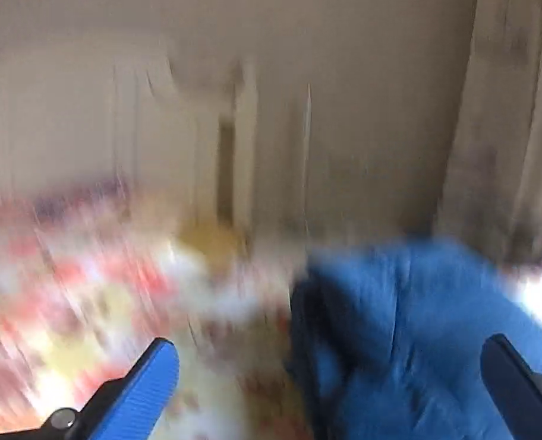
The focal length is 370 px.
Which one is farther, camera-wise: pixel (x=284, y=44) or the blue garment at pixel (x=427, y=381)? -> pixel (x=284, y=44)
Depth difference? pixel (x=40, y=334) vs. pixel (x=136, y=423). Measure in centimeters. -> by 25.3 centimetres
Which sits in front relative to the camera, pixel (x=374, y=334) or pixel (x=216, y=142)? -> That would be pixel (x=374, y=334).
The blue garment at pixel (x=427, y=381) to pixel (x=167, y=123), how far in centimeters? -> Looks like 118.0 centimetres.
